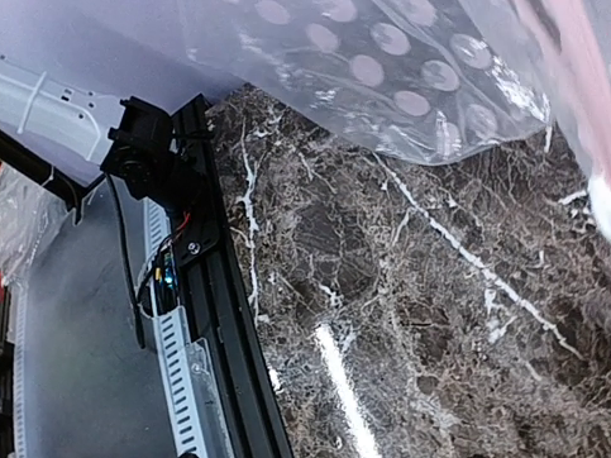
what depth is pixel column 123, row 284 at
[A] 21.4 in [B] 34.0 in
[A]
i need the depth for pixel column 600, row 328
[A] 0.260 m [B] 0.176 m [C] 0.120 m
[A]
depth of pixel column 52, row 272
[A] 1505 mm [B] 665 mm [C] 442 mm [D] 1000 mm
[B]
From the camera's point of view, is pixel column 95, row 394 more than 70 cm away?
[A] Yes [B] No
[B]
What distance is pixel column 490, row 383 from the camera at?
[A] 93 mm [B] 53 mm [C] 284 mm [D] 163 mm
[C]
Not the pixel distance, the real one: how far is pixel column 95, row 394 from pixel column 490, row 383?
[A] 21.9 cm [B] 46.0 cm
[B]
